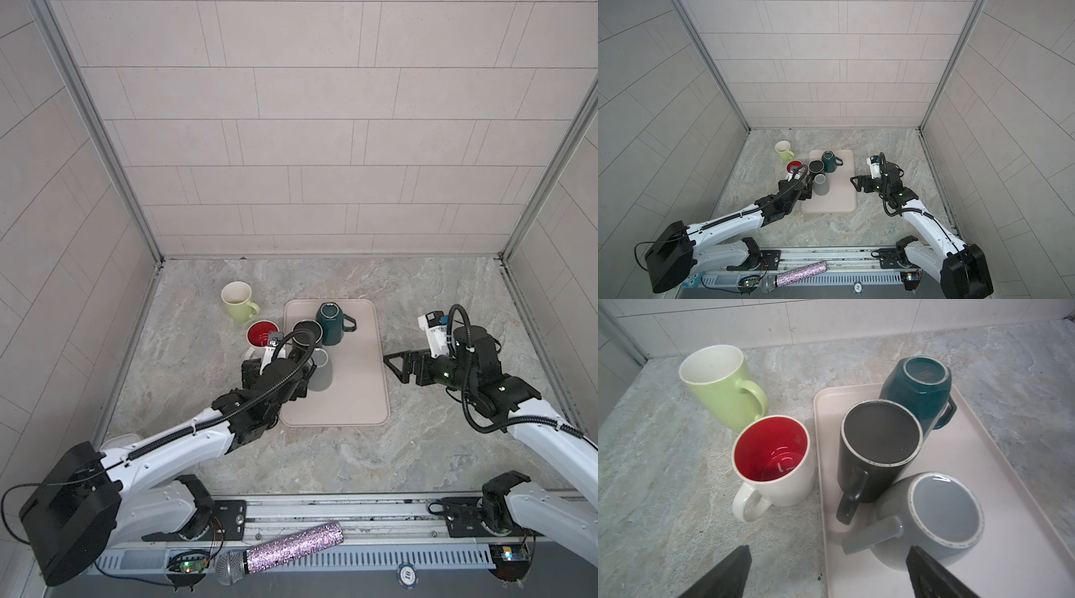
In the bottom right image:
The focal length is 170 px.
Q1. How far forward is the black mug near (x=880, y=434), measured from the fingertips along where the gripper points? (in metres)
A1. 0.090 m

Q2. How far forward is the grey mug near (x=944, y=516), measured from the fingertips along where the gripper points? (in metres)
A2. 0.024 m

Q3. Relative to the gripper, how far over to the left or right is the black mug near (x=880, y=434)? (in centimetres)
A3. right by 4.8 cm

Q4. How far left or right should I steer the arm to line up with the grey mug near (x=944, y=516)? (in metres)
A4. right by 0.080 m

